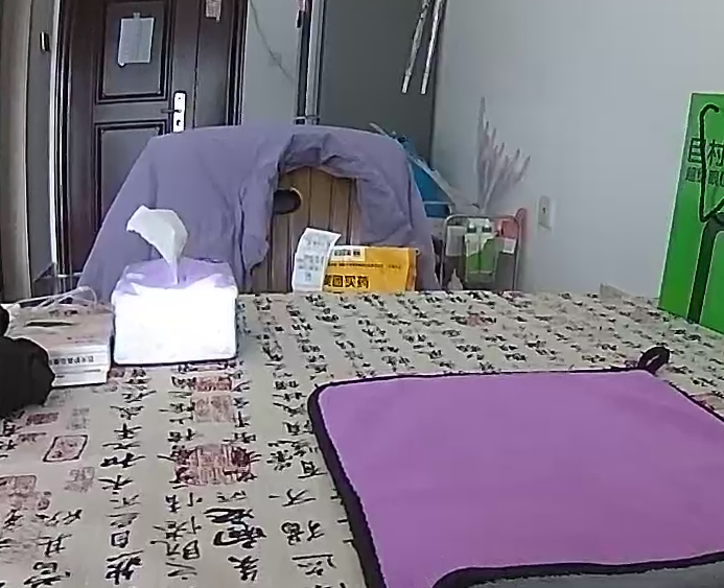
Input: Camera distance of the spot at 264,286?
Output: About 128.1 centimetres
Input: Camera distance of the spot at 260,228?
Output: About 123.1 centimetres
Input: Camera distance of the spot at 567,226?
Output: About 210.7 centimetres
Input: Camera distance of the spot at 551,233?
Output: About 220.8 centimetres
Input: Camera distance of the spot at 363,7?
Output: About 323.7 centimetres
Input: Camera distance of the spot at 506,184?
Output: About 256.1 centimetres
